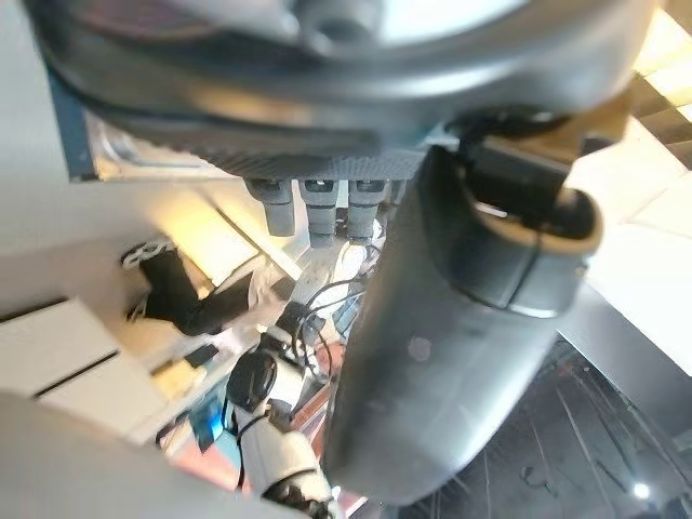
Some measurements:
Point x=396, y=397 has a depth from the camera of 69 mm.
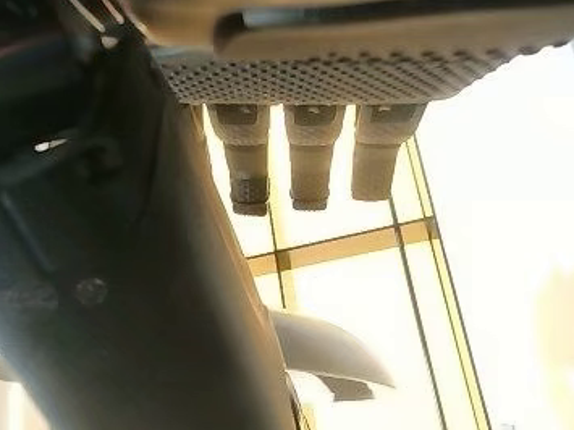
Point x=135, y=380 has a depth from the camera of 58 mm.
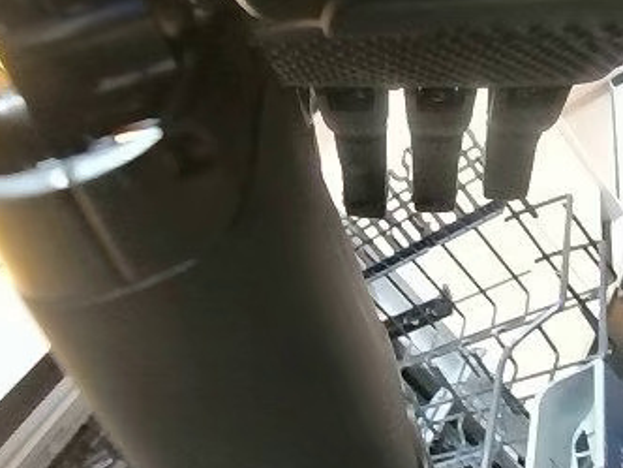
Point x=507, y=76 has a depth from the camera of 72 mm.
